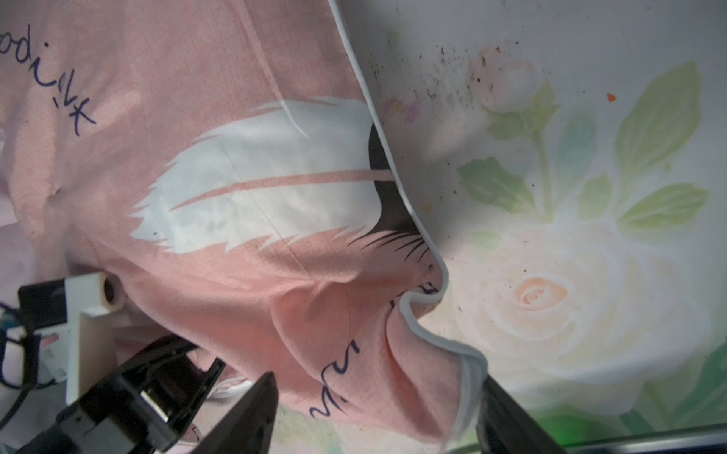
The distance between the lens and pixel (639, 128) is 14.3 centimetres.
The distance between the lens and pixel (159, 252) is 17.2 centimetres.
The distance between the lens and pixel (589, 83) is 14.8 centimetres.
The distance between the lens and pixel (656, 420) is 16.4 centimetres.
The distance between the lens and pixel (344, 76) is 13.7 centimetres.
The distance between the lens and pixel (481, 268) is 18.8 centimetres.
